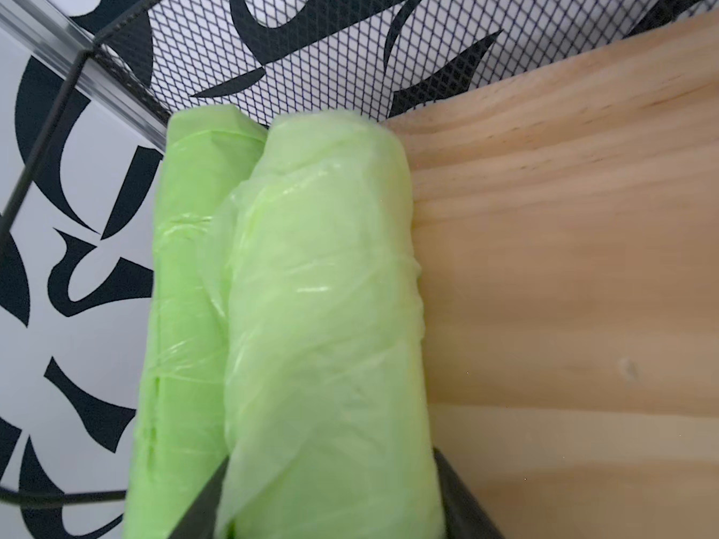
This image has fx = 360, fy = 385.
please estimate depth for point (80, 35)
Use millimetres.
301 mm, roughly.
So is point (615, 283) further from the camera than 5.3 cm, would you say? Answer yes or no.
yes
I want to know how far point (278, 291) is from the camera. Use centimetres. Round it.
Depth: 8 cm.
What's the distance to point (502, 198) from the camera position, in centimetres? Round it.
Depth: 13 cm.
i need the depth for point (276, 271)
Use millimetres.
The camera is 84 mm from point (276, 271).
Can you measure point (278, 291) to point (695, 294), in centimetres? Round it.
Looks like 10 cm.
